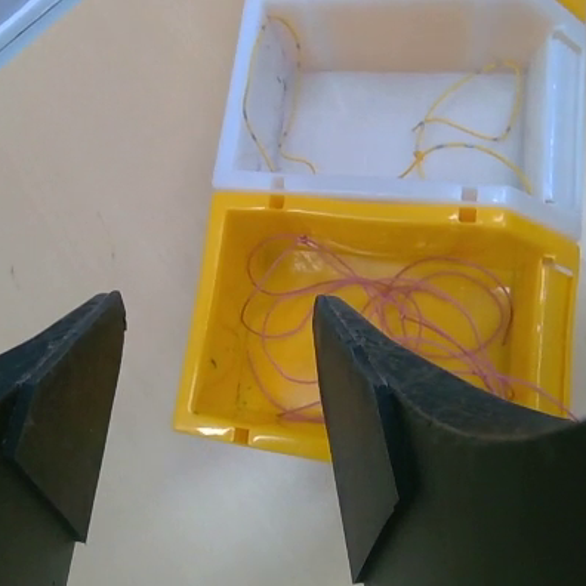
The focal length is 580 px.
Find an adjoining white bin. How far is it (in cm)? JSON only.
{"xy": [345, 62], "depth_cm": 36.1}
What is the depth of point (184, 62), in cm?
41.5
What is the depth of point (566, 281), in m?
0.28
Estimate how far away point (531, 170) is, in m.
0.30
